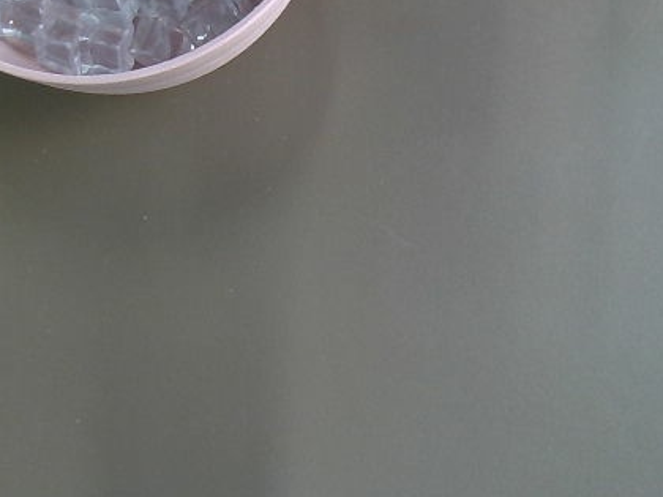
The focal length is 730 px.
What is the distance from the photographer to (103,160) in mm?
374

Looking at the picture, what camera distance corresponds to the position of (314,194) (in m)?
0.371

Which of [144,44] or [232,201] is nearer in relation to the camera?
[144,44]

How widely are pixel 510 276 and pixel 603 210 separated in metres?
0.056

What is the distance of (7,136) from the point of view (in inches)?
14.79

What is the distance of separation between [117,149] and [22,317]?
10.0 centimetres

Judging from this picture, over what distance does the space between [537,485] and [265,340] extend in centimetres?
15.0

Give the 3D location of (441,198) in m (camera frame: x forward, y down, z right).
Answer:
(0.371, -0.025, 0.055)

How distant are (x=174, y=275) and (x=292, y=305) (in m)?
0.062

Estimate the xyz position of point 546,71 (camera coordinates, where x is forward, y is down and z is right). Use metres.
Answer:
(0.376, -0.089, 0.108)

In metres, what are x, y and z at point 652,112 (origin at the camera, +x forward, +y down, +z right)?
(0.374, -0.067, 0.159)

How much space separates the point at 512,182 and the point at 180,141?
169mm

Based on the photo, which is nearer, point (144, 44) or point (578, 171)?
point (144, 44)

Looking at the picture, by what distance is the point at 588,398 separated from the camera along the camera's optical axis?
1.185 ft

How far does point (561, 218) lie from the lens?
36.9 cm

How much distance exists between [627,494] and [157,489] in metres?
0.230

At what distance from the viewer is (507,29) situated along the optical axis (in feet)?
1.241

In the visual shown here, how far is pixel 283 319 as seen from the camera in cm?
36.6

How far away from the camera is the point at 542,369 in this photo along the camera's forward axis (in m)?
0.363

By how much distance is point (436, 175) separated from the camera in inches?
14.64

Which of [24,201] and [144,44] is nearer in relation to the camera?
[144,44]
